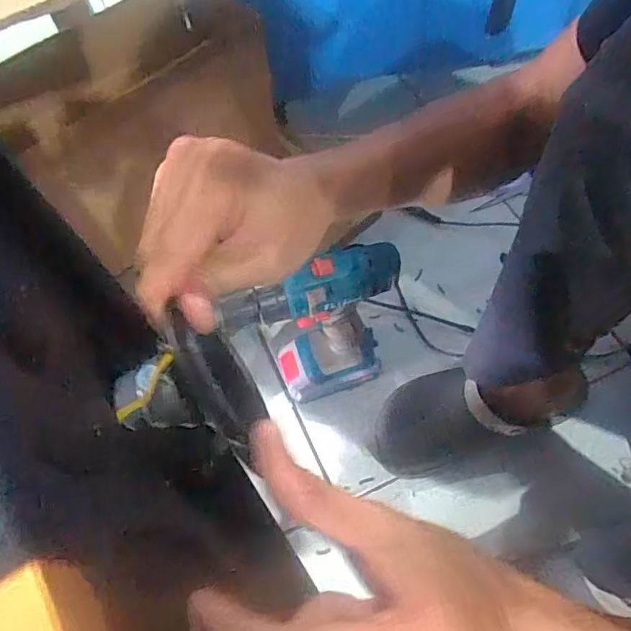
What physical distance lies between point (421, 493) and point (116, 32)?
61.5 centimetres

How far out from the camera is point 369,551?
185 millimetres

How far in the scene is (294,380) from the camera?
622 millimetres

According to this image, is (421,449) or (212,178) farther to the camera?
(421,449)

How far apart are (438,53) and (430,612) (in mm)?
726

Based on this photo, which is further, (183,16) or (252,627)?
(183,16)

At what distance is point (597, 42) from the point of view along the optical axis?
0.350 m

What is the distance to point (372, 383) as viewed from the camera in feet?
2.145

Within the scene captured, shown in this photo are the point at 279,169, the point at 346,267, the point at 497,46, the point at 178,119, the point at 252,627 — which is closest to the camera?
the point at 252,627

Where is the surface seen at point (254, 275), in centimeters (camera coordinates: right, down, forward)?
(-2.8, -1.8, 25.3)

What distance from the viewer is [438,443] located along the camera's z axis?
24.25 inches

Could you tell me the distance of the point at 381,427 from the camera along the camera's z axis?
0.627m

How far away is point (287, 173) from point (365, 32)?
54.2cm

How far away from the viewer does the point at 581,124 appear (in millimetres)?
385

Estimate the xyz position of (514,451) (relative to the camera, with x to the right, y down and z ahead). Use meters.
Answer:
(0.219, 0.149, 0.603)

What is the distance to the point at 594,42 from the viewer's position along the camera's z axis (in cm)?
34.9

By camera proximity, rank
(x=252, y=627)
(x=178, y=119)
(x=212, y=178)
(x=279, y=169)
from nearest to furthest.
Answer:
(x=252, y=627)
(x=212, y=178)
(x=279, y=169)
(x=178, y=119)

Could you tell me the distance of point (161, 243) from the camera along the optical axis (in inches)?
9.09

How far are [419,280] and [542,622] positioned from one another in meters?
0.532

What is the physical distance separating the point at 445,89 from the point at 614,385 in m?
0.464

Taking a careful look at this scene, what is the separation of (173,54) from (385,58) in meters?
0.277

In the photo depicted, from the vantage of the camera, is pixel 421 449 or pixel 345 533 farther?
pixel 421 449

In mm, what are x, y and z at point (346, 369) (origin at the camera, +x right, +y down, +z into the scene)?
(35, 61, 623)
